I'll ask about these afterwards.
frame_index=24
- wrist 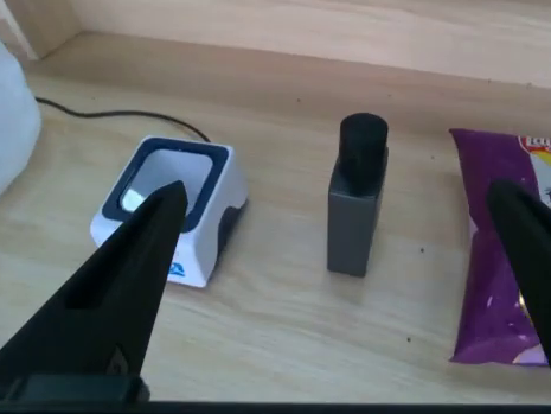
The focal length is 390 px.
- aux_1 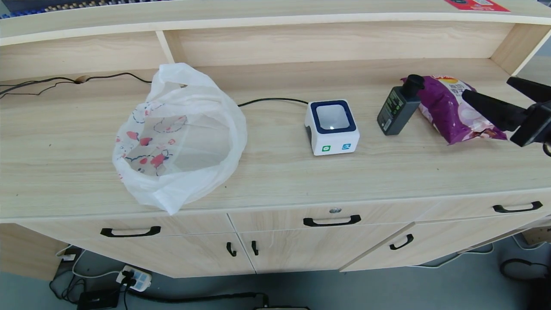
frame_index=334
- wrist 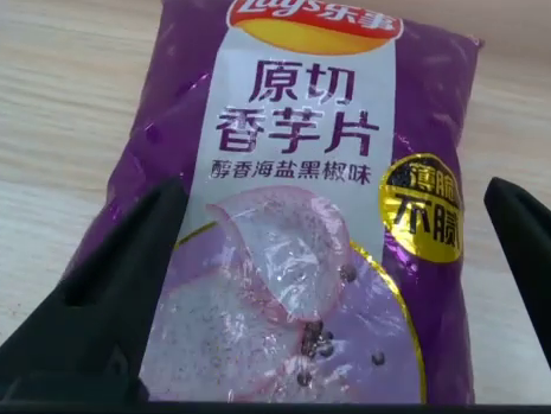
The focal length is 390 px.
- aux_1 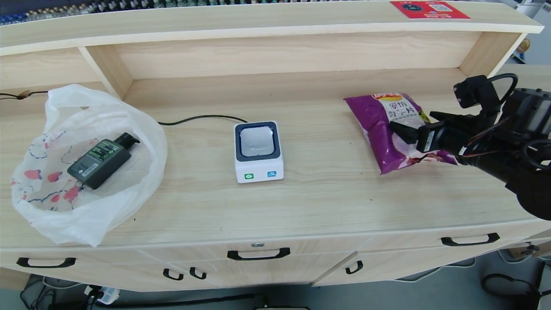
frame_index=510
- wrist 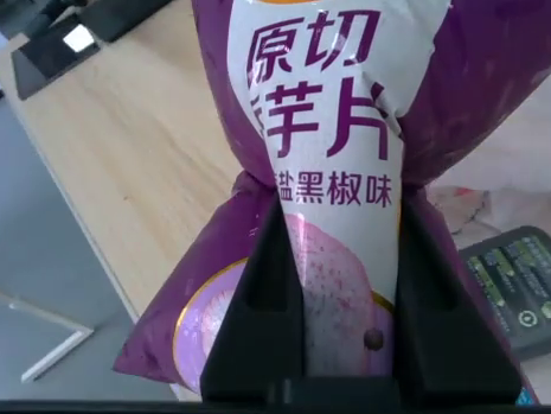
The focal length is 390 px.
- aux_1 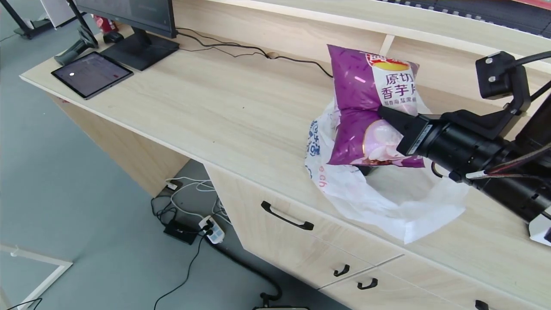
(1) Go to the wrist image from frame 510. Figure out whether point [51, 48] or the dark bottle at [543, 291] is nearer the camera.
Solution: dark bottle at [543, 291]
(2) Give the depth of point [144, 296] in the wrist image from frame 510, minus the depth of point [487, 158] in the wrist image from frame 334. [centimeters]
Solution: 14.5
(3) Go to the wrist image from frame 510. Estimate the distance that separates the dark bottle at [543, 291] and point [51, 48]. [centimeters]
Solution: 86.4
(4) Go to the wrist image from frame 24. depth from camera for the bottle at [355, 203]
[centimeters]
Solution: 25.4
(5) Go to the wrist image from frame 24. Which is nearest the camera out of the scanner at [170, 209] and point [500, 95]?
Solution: scanner at [170, 209]
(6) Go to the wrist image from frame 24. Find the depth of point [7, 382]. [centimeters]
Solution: 6.6
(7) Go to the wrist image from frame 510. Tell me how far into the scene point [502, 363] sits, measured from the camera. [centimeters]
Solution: 6.2
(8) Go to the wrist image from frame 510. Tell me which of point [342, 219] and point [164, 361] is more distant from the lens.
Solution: point [164, 361]
